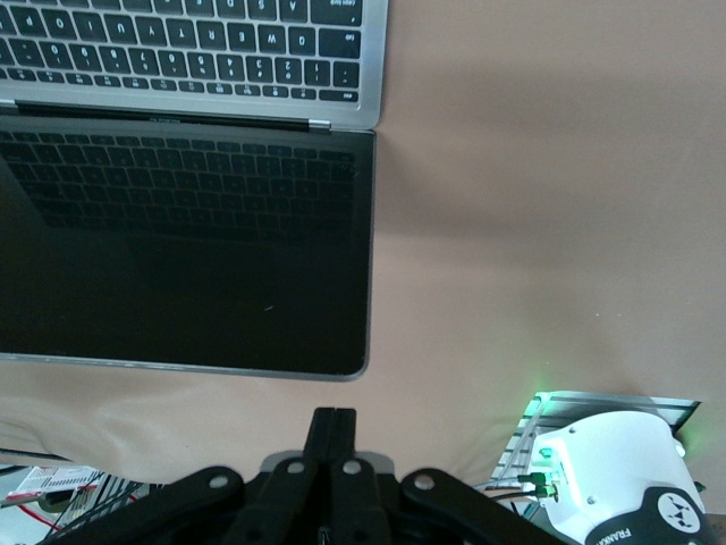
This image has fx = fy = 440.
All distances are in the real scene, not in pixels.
est. distance pixel column 457, row 246 to pixel column 28, row 86:
34 cm.
pixel column 399, row 452 camera range:
59 cm.
camera-to-pixel column 542, row 342 distance:
45 cm.
pixel column 542, row 342 distance from pixel column 450, row 388:
12 cm.
which farther pixel column 457, row 246 vs pixel column 450, row 388:
Pixel column 450, row 388.
farther one between pixel column 35, row 248 and pixel column 464, row 248:
Pixel column 464, row 248.
